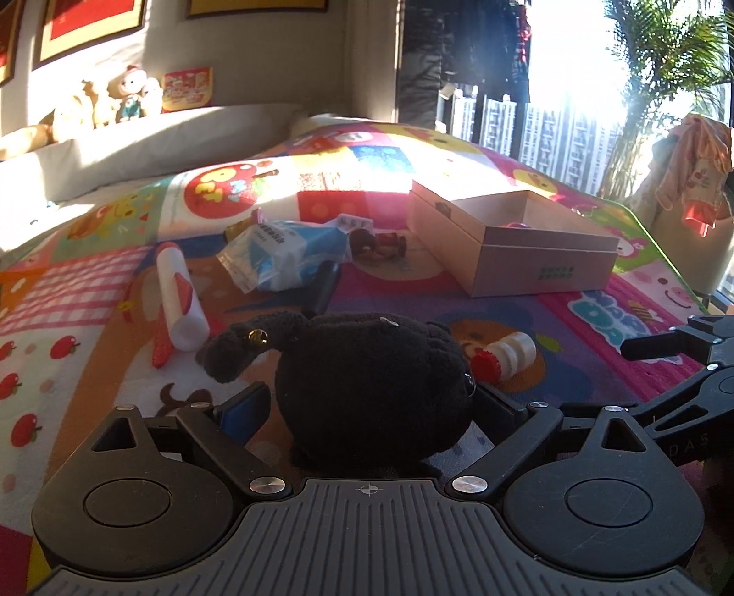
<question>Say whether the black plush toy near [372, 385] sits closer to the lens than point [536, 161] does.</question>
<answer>yes</answer>
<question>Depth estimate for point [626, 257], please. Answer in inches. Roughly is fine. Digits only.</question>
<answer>17</answer>
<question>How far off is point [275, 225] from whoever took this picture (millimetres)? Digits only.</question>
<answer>292</answer>
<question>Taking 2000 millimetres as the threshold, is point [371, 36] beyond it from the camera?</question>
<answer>no</answer>
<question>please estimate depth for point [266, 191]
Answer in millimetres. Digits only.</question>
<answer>448</answer>
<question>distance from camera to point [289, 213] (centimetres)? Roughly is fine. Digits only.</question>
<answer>44</answer>
